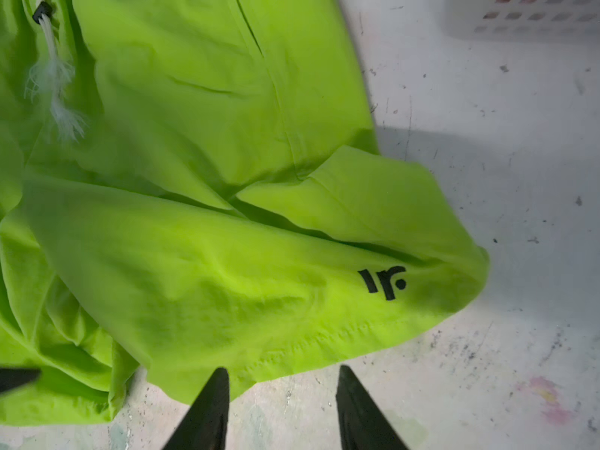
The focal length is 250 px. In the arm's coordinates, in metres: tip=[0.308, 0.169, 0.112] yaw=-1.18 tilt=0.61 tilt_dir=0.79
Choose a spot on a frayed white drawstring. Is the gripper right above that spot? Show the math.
Frayed white drawstring: at (56, 78)
Spot straight below the gripper: (306, 325)
Offset right in the picture: about -0.221 m
Offset up in the picture: about 0.195 m
Picture right, in the arm's axes = (cos(yaw), sin(yaw)) = (cos(-1.18), sin(-1.18)) = (0.381, -0.925)
Picture up, in the arm's axes = (-sin(yaw), cos(yaw)) = (0.925, 0.381)
Move = offset right * picture right + offset up * picture up = -0.221 * (0.381, -0.925) + 0.195 * (0.925, 0.381) = (0.096, 0.279) m
Target = tip + move = (0.308, 0.169) + (0.096, 0.279) = (0.404, 0.448) m
Length of the move = sqrt(0.096^2 + 0.279^2) = 0.295 m
Lined up (within 0.02 m)? 0.295 >= 0.02, so no
